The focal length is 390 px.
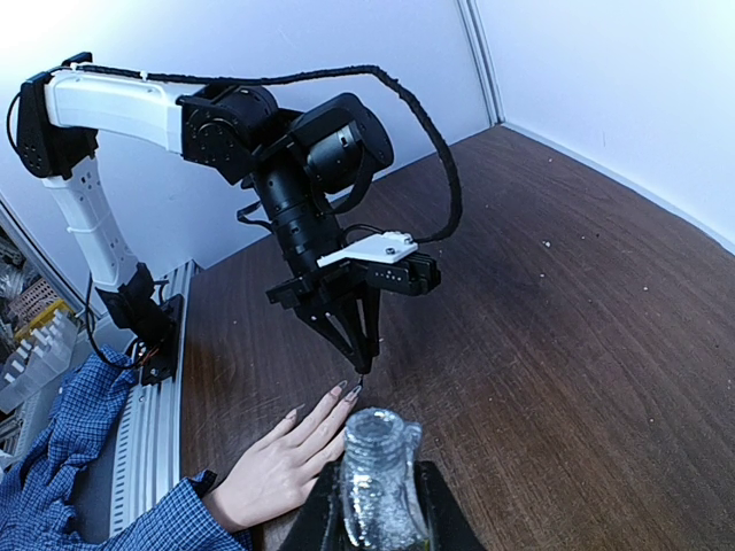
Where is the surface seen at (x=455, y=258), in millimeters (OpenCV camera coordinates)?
(106, -18, 495)

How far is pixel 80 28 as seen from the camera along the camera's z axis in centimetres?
44.6

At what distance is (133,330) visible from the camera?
1.746ft

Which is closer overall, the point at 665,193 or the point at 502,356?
the point at 502,356

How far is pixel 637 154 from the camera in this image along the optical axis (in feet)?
1.512

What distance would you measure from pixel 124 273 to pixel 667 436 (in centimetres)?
65.8

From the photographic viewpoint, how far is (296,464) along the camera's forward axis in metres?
0.326

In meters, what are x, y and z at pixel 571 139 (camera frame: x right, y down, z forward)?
(0.347, -0.234, 0.596)

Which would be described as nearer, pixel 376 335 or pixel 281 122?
pixel 281 122

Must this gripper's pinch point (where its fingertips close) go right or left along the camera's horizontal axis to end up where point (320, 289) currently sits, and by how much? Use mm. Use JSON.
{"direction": "left", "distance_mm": 43}

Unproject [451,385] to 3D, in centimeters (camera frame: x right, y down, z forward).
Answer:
(7.7, 10.9, 36.5)

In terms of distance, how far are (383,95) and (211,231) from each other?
44.1 centimetres

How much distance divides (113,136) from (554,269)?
757 mm

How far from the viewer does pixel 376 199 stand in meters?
0.678

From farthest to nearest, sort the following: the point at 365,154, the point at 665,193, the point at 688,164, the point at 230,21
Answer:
1. the point at 230,21
2. the point at 665,193
3. the point at 688,164
4. the point at 365,154

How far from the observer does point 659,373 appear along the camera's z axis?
0.285 meters

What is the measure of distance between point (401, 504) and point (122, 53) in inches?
29.64

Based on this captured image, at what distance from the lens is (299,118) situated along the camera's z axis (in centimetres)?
30.8

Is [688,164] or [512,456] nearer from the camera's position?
[512,456]

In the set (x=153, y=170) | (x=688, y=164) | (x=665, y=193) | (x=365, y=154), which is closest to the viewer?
(x=365, y=154)

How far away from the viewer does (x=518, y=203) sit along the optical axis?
534mm

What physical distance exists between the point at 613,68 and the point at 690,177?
18.4 cm

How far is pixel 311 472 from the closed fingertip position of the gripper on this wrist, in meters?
0.273

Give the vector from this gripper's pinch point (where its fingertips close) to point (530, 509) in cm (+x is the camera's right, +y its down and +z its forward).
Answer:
(12.3, 13.3, 16.1)

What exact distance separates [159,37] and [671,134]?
0.801 metres

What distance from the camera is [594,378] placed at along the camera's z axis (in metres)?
0.311

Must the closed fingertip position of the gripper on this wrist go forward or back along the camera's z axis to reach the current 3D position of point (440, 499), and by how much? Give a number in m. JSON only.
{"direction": "back", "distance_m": 0.021}
